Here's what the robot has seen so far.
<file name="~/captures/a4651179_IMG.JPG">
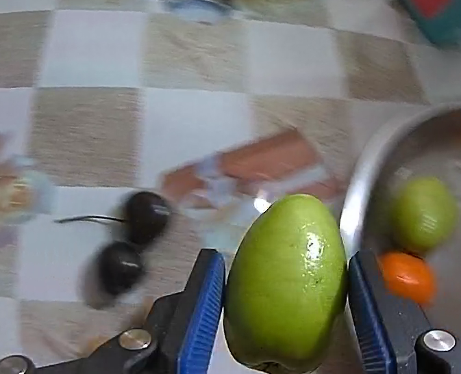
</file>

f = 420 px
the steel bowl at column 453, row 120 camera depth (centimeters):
25
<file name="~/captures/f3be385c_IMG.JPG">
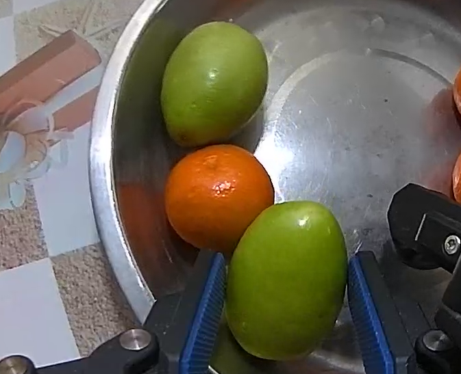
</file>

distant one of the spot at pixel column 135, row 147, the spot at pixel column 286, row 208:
spot at pixel column 135, row 147
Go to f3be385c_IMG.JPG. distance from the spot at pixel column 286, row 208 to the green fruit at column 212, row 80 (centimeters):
5
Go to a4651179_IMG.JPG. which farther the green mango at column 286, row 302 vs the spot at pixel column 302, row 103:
spot at pixel column 302, row 103
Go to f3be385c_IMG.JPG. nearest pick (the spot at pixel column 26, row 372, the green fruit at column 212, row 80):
spot at pixel column 26, row 372
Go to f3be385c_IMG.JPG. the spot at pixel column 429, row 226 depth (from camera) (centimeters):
11
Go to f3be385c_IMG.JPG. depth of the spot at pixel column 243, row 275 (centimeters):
12
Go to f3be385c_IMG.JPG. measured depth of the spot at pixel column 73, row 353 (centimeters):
14
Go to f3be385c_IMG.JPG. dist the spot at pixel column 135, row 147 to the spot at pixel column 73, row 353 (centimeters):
8
